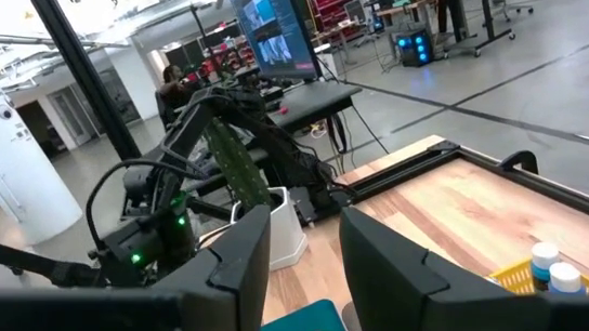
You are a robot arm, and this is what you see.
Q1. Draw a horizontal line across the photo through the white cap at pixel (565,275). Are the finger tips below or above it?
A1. above

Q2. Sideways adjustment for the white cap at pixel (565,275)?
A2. 322 mm to the right

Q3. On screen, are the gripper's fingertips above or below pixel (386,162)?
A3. below

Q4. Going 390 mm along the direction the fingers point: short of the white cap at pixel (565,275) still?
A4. no

